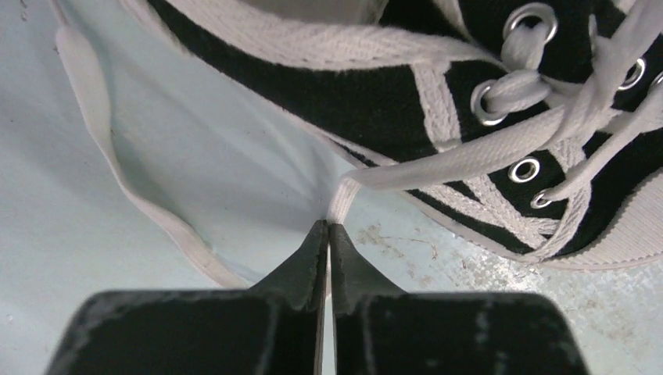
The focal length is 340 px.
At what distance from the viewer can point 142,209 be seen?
140mm

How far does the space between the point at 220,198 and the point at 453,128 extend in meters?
0.10

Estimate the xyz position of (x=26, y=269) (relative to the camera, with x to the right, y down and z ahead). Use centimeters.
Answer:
(-13.4, 3.5, 14.5)

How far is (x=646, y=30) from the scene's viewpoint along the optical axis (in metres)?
0.07

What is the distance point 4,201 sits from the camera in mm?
133

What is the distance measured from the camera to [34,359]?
16.6 centimetres

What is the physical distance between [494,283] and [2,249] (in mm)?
228

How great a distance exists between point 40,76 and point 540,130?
154mm

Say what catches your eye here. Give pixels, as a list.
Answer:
- white lace [446, 162]

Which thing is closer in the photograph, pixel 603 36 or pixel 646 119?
pixel 603 36

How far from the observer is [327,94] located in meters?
0.07

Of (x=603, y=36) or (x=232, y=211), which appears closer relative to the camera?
(x=603, y=36)

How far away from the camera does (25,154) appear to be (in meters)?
0.13

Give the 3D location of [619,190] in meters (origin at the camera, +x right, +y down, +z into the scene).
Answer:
(0.096, 0.001, 0.112)

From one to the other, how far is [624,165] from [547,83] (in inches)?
2.51

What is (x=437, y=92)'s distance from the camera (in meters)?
0.06

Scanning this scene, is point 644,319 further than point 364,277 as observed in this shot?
Yes

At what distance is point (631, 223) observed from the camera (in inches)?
4.64
